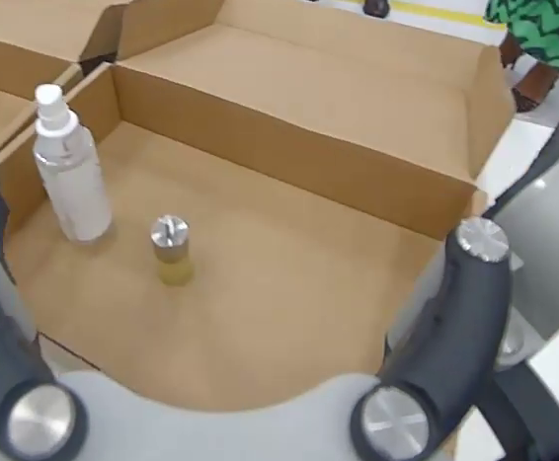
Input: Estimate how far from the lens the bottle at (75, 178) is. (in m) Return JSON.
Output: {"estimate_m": 0.307}
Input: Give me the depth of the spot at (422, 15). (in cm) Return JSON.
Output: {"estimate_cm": 165.3}
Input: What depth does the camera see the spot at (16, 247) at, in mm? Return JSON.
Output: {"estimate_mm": 358}
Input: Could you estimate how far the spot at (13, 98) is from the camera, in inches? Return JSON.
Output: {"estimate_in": 17.4}
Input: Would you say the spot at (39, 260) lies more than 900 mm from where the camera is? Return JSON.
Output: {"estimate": false}
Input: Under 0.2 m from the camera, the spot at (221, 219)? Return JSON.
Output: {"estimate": false}
